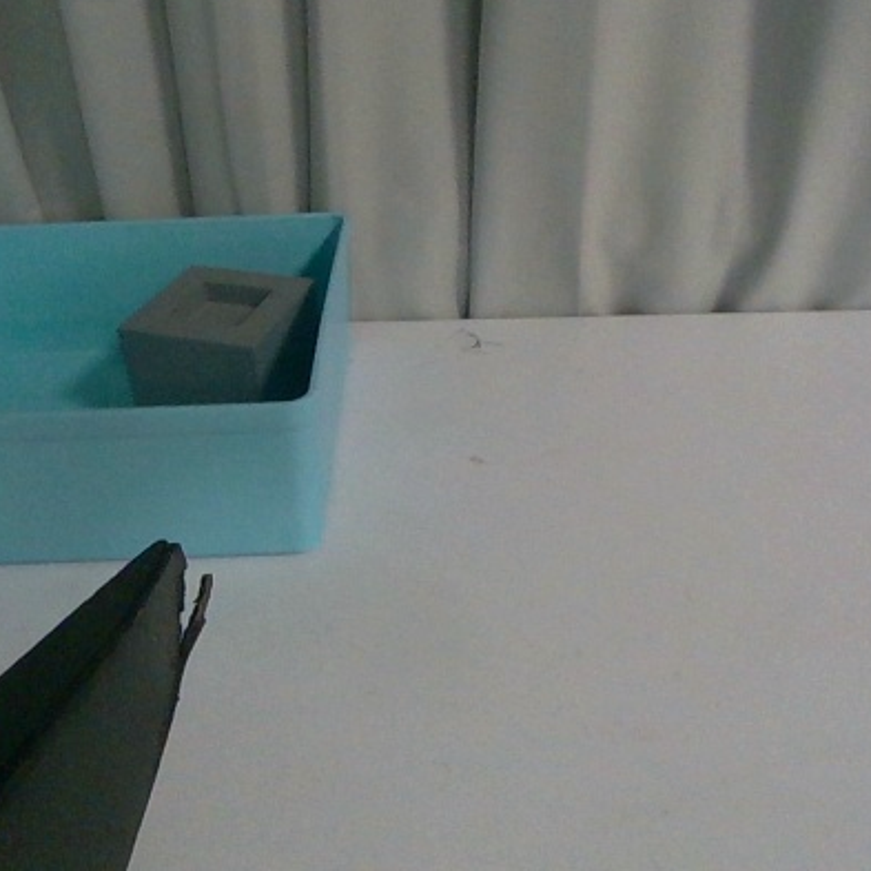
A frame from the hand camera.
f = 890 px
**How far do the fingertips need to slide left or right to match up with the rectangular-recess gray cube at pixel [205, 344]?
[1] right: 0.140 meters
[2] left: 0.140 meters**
2

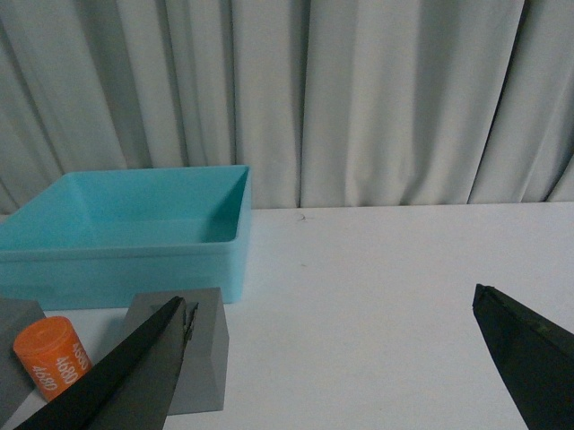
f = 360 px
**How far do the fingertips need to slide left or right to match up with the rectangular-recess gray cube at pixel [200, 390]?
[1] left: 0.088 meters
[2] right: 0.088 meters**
1

